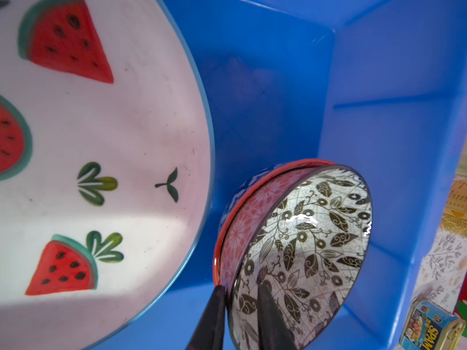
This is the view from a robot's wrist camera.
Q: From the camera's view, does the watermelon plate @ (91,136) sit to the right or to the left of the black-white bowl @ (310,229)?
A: left
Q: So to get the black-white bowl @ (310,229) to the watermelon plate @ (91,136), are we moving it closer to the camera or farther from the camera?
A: closer
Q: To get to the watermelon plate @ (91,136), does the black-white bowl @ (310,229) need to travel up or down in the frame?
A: up
